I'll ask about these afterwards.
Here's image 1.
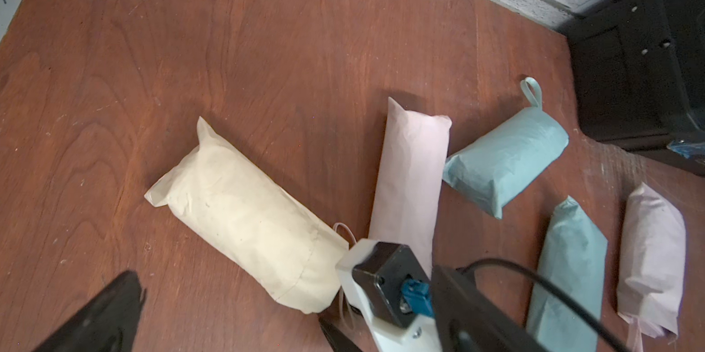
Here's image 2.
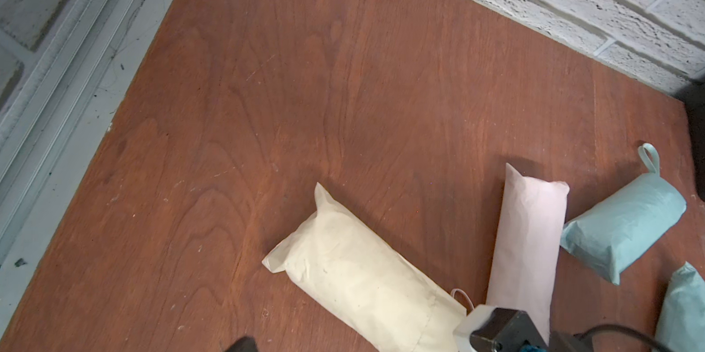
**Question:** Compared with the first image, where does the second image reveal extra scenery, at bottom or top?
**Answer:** top

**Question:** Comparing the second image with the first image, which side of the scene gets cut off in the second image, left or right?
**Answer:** right

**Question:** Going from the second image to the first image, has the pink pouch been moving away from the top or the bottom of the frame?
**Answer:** the bottom

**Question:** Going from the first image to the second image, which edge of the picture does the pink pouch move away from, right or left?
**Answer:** left

